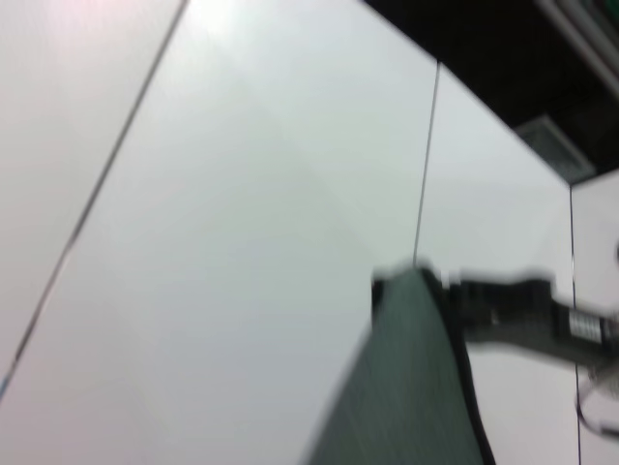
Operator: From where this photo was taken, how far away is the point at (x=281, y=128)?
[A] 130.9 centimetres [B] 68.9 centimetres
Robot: B
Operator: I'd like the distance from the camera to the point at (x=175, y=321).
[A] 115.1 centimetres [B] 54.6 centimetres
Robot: B
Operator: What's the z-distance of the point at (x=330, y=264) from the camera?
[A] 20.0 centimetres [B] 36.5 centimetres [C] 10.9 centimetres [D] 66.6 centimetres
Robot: D
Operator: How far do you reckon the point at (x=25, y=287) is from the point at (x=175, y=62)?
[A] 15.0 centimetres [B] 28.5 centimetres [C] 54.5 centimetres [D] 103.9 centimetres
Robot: B
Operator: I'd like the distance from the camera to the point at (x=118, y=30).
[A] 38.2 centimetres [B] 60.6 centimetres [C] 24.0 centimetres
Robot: B
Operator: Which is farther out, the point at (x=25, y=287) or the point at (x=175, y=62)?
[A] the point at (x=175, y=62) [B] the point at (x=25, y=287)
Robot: A
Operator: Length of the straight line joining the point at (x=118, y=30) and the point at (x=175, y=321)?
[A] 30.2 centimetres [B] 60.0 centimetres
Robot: A
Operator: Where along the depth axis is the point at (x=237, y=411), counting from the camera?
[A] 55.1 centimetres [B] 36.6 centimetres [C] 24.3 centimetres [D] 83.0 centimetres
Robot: A
